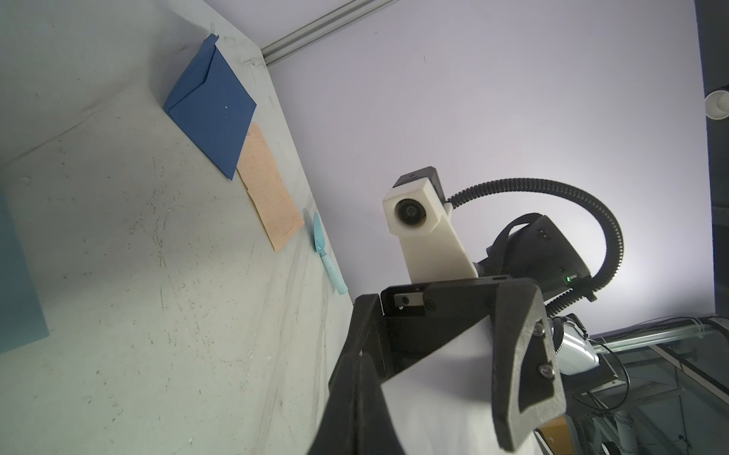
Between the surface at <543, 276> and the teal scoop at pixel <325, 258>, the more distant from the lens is the teal scoop at pixel <325, 258>.
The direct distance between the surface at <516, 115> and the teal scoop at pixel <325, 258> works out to 59 cm.
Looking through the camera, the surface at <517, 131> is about 66 cm away.
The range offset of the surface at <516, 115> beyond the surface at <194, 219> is 36 cm.
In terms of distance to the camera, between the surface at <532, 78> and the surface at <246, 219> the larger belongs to the surface at <532, 78>.
